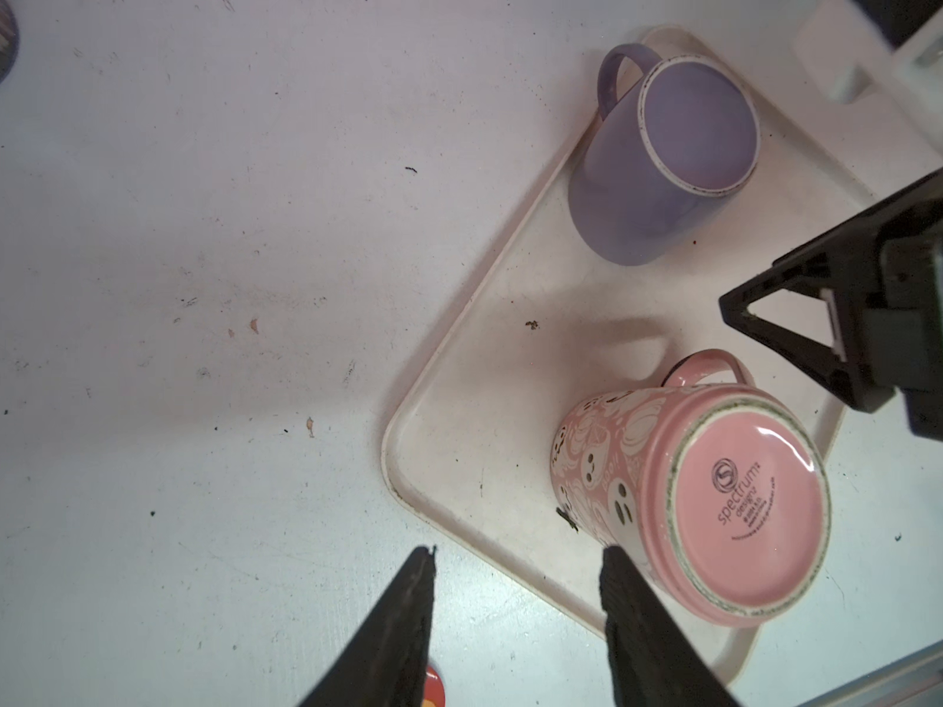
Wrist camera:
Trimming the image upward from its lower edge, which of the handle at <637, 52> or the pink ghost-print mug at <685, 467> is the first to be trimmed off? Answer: The pink ghost-print mug
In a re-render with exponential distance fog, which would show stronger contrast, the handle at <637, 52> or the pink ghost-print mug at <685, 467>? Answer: The pink ghost-print mug
